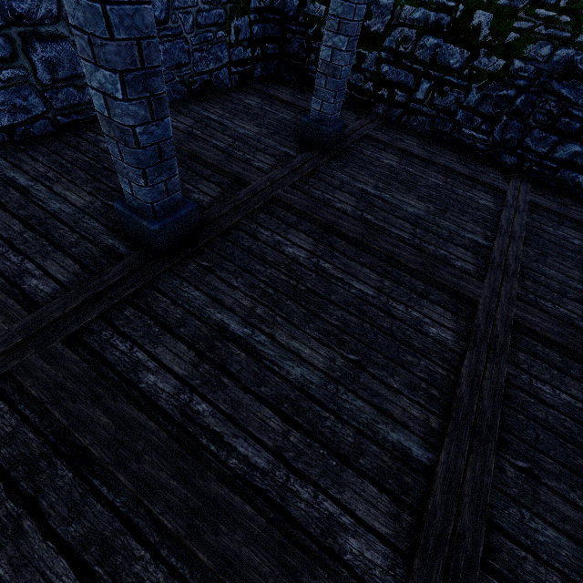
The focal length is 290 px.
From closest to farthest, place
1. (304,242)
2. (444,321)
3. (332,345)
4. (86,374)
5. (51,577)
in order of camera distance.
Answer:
(51,577) → (86,374) → (332,345) → (444,321) → (304,242)

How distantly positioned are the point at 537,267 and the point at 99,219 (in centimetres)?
511

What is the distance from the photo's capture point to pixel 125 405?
1906 mm

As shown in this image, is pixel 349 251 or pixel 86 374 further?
pixel 349 251

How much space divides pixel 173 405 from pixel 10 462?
882 mm

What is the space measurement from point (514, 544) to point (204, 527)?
6.08 feet

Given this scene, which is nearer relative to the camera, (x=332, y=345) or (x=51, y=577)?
(x=51, y=577)

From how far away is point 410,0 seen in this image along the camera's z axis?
5.06 meters

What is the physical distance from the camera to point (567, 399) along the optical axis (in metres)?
2.48

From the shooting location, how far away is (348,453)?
6.42 feet

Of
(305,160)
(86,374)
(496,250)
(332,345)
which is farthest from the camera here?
(305,160)

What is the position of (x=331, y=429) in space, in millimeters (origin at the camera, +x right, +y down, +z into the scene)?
(277, 964, 2037)

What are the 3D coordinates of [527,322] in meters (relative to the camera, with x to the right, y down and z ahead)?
(2.40, 0.31, 2.96)

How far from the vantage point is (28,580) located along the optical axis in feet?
4.56

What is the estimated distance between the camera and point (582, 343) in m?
2.88

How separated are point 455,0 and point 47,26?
5932 millimetres

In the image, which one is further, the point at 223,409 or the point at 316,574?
the point at 223,409

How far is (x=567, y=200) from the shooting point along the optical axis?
16.6 ft

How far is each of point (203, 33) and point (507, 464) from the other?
7.07 meters

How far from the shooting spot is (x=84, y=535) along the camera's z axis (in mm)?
1516

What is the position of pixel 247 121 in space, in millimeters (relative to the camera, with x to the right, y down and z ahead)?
(-776, -2982, 5117)

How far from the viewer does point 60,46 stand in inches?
140

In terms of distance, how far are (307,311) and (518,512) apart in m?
1.97
